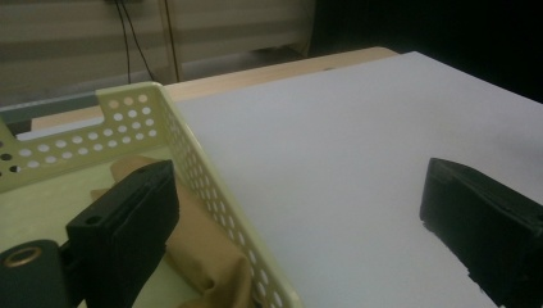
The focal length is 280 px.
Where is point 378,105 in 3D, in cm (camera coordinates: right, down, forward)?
(18.1, -8.2, 47.2)

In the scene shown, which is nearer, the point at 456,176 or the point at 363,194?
the point at 456,176

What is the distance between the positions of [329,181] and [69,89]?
55.87 inches

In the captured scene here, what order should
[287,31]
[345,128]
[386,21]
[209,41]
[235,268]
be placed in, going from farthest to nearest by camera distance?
1. [287,31]
2. [209,41]
3. [386,21]
4. [345,128]
5. [235,268]

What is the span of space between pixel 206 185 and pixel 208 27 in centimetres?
148.5

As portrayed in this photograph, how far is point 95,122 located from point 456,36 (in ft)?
4.23

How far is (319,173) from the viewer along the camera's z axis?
0.34m

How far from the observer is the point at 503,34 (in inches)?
38.49

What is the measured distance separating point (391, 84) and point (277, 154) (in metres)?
0.32

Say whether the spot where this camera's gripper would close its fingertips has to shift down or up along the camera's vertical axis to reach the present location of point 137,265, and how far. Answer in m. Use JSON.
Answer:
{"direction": "down", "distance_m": 0.020}

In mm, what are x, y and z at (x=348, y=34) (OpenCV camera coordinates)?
(422, -657, 1516)

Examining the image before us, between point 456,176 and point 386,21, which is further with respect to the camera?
point 386,21

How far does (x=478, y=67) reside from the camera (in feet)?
3.51

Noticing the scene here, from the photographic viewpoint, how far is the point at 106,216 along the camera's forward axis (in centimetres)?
6.1

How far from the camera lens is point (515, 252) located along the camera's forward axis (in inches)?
2.44

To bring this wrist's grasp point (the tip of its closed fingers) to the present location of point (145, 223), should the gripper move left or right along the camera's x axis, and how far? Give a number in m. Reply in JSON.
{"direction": "left", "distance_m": 0.043}

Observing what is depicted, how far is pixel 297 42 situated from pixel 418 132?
1674 mm

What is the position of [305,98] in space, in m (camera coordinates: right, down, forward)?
(0.057, -0.095, 0.472)

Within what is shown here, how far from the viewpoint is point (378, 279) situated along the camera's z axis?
0.801 ft

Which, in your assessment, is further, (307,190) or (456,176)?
(307,190)

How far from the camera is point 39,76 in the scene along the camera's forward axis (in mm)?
1177

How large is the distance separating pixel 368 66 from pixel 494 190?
580mm

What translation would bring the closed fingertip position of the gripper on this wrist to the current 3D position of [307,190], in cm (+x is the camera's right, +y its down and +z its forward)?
(3.1, 3.4, 20.3)

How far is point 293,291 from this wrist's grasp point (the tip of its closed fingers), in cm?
7.1

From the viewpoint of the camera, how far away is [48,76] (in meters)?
1.20

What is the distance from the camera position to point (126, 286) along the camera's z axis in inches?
2.53

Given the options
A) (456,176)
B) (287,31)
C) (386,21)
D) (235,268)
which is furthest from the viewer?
(287,31)
